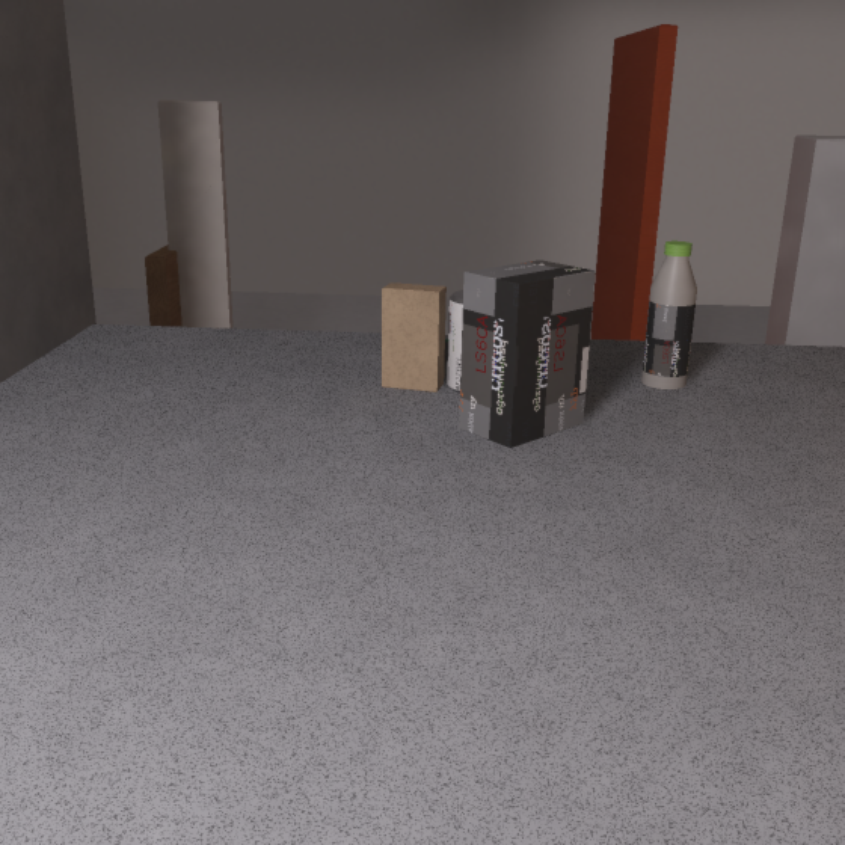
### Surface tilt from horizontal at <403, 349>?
90 degrees

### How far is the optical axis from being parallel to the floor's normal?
70 degrees

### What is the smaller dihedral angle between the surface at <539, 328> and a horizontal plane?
90 degrees

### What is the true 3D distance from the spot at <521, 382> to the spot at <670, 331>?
27 cm

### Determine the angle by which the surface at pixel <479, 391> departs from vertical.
0 degrees

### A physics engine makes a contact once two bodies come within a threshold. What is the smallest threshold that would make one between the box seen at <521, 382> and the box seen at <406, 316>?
10 cm

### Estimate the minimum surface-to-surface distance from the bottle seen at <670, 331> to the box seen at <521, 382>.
17 cm

